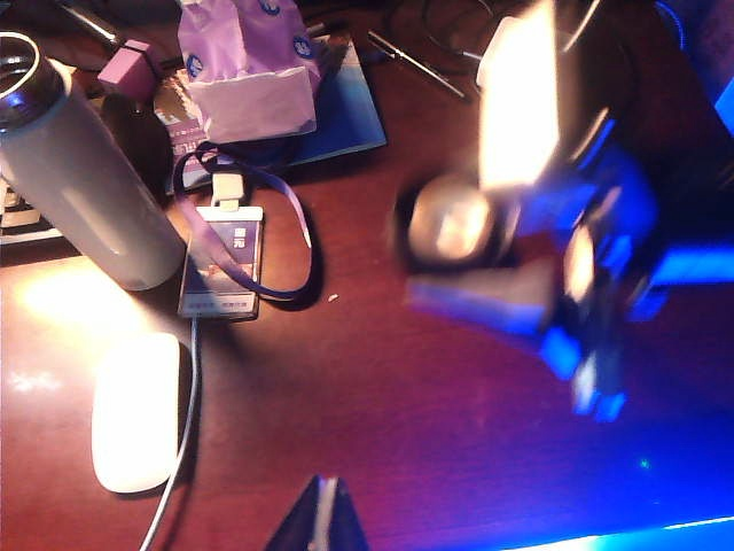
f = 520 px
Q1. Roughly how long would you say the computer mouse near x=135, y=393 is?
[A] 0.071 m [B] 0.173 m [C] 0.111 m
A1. C

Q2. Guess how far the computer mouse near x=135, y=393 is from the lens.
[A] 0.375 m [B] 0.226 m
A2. A

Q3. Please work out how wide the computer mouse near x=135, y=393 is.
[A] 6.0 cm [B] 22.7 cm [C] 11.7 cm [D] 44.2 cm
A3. A

